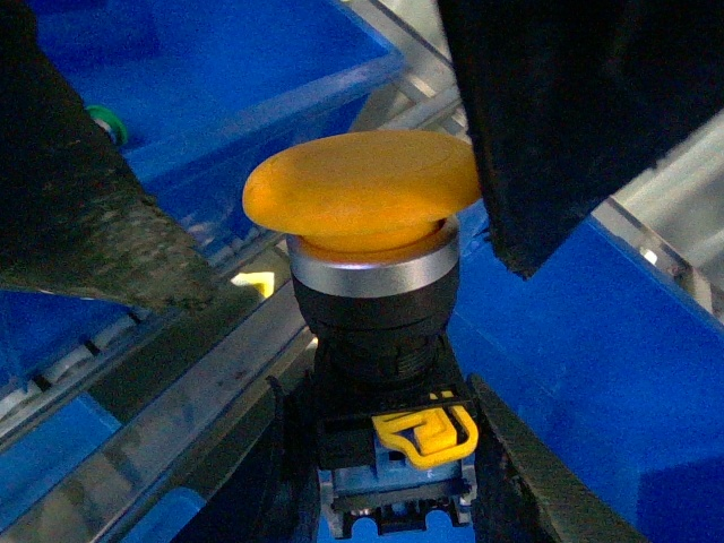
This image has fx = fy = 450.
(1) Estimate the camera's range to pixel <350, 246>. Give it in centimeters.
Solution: 6.7 centimeters or so.
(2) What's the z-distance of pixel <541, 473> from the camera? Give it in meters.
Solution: 0.068 meters or so.
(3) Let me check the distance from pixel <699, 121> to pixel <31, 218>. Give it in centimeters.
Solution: My estimate is 8.8 centimeters.
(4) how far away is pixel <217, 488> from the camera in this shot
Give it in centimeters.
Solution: Around 7.3 centimeters.
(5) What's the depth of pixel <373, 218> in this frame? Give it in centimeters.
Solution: Roughly 6.1 centimeters from the viewpoint.
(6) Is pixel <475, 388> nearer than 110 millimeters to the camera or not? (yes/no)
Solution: yes
